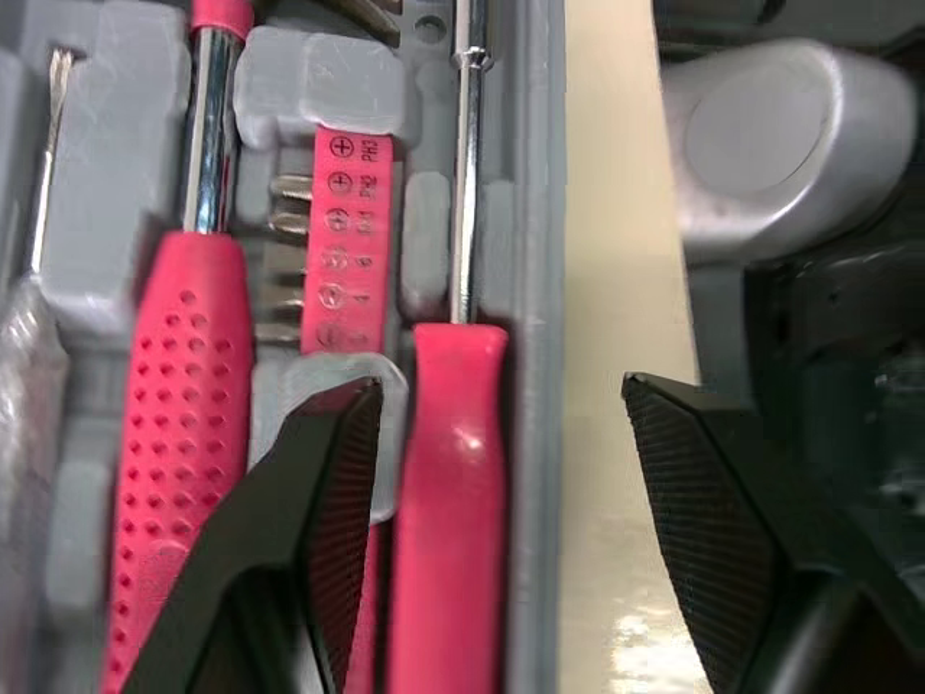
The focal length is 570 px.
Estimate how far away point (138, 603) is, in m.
0.097
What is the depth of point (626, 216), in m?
0.137
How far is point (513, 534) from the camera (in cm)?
11.0
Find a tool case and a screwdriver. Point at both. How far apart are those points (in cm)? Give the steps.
Tool case: at (113, 206), depth ≈ 11.1 cm
Screwdriver: at (188, 398), depth ≈ 10.4 cm
Gap across the image ≈ 4.1 cm
Depth gap = 11.1 − 10.4 = 0.7 cm
Total distance = √(gap across the image² + depth gap²) = √(4.1² + 0.7²) = 4.2 cm
